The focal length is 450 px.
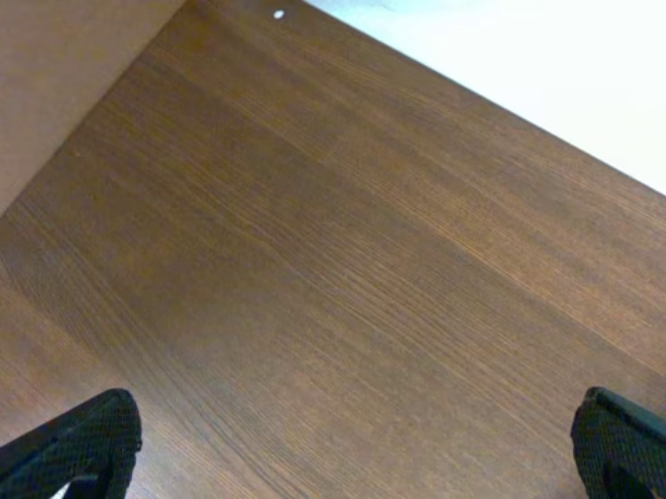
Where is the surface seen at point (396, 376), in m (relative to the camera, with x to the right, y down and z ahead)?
(0.057, 0.113, 0.398)

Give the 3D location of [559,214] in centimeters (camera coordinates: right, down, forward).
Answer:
(21.5, -3.4, 41.2)

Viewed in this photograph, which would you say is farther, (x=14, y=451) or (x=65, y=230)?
(x=65, y=230)

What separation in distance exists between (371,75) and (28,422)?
478 millimetres

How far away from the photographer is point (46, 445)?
0.236 ft

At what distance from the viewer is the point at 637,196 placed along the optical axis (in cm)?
40.5

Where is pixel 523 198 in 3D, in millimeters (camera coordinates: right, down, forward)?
(184, -49, 421)

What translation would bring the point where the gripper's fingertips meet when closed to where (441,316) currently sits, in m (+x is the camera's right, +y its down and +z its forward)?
(0.094, 0.027, 0.310)

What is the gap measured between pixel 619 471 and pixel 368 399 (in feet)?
1.092

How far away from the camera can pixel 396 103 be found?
1.530ft

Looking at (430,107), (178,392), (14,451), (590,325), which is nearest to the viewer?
(14,451)

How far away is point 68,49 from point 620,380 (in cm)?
60.6

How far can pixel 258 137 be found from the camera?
0.479 metres

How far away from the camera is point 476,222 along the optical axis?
0.422 meters

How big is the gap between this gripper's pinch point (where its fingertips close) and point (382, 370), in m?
0.317

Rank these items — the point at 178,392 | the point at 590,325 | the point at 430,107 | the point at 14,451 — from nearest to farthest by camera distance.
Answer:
the point at 14,451 < the point at 590,325 < the point at 178,392 < the point at 430,107

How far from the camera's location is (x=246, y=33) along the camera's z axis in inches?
20.31

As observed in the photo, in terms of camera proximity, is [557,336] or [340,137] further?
[340,137]

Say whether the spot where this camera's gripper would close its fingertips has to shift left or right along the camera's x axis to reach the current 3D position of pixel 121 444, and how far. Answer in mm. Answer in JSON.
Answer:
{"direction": "left", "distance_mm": 48}

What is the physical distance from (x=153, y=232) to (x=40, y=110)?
0.552 feet

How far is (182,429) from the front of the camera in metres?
0.414

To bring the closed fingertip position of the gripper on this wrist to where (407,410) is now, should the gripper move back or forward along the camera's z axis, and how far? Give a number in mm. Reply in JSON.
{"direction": "forward", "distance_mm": 294}

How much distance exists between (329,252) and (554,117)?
262mm

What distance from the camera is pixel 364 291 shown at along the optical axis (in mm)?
421

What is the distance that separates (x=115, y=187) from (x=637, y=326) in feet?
1.724

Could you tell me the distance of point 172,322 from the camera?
0.441 metres

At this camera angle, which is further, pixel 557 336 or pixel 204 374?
pixel 204 374
